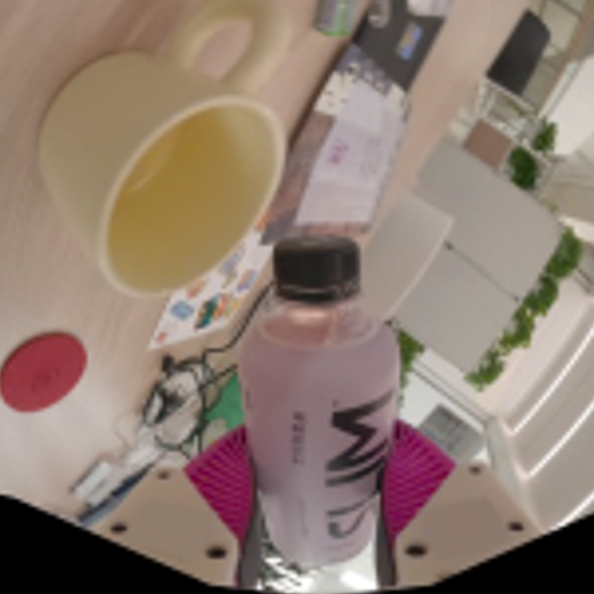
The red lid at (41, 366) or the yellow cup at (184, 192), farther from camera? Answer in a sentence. Between the red lid at (41, 366) and the yellow cup at (184, 192), the greater distance from the camera belongs to the red lid.
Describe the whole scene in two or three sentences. A gripper with magenta ribbed fingers holds a bottle of pale pink liquid with a black cap. Beside it, a pale yellow mug and a red disc are on a wooden surface, along with cables and a sheet of stickers. Grey panels, green plants and a dark chair are visible in the background.
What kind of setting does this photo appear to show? It appears to be an indoor office-like space.
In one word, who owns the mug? Unknown
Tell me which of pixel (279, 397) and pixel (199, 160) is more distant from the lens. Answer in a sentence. Checking pixel (279, 397) against pixel (199, 160), the farther from the camera turns out to be pixel (199, 160).
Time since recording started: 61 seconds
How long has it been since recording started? It has been 61 seconds since recording started.
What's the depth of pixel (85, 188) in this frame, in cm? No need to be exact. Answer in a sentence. From where the picture was taken, pixel (85, 188) is about 11 cm away.
